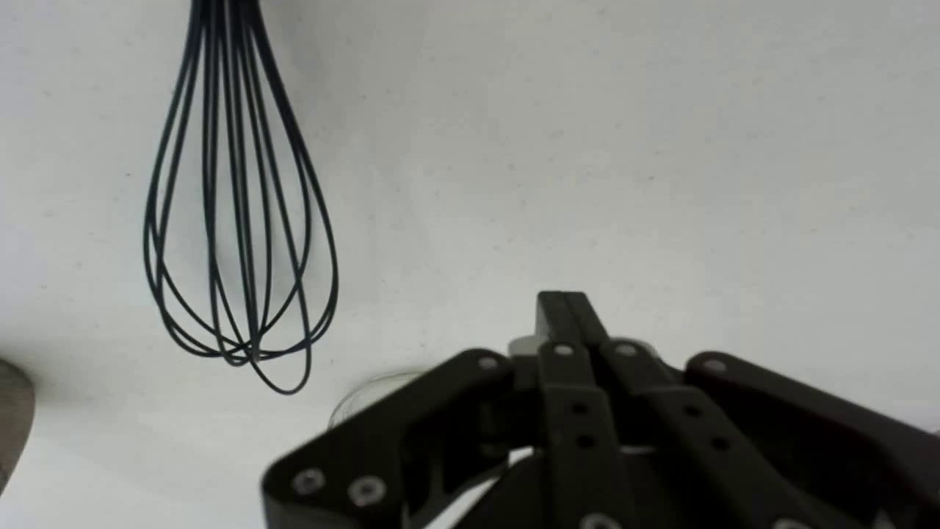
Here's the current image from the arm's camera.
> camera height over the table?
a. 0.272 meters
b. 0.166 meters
b
